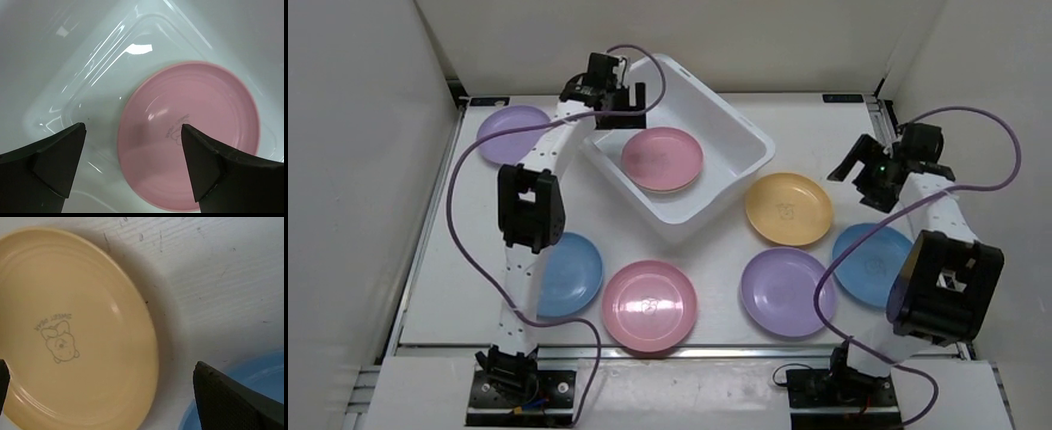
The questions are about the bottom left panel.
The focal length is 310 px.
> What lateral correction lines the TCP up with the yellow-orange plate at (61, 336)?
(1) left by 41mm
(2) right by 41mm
(1) left by 41mm
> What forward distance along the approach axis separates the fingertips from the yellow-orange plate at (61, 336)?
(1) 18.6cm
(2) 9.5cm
(2) 9.5cm
